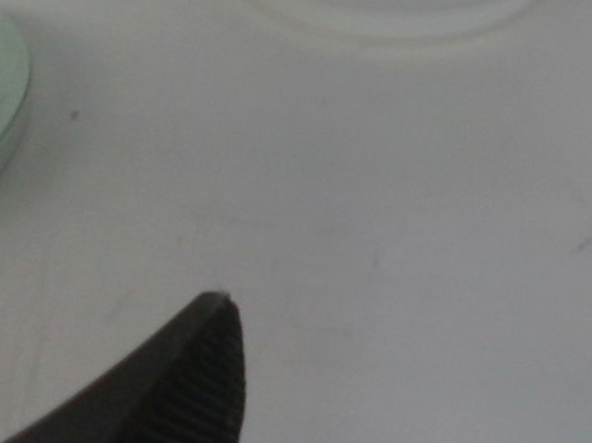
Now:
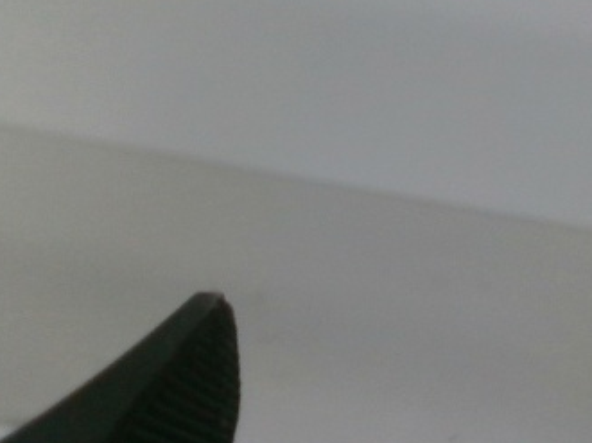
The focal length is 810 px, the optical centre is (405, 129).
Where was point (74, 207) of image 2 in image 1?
out of view
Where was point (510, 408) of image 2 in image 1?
out of view
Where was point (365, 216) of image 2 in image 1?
out of view
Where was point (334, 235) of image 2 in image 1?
out of view
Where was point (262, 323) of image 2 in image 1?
out of view
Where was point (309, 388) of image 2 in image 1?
out of view
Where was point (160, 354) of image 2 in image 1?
on the gripper
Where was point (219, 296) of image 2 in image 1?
on the gripper
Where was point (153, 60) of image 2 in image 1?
out of view
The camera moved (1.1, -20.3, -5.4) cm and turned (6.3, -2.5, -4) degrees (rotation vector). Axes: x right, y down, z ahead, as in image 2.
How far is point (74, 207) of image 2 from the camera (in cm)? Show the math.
Match in image 1: out of view, so can't triangulate
Depth ≈ 62.1 cm
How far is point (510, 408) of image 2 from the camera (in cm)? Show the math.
Match in image 1: out of view, so can't triangulate
Depth ≈ 49.6 cm
